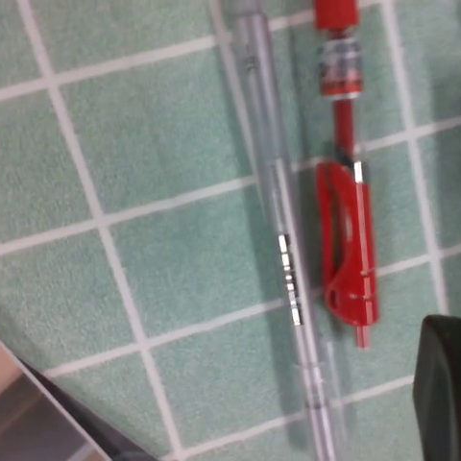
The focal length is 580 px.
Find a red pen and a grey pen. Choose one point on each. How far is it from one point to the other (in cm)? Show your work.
Red pen: at (344, 192), depth ≈ 16.4 cm
Grey pen: at (274, 172), depth ≈ 16.6 cm
Difference across the image ≈ 2.1 cm
Depth difference = 16.6 − 16.4 = 0.2 cm
Total distance = √(difference across the image² + depth difference²) = √(2.1² + 0.2²) = 2.1 cm
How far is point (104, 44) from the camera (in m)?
0.15
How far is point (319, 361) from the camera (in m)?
0.18
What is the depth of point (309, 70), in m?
0.16
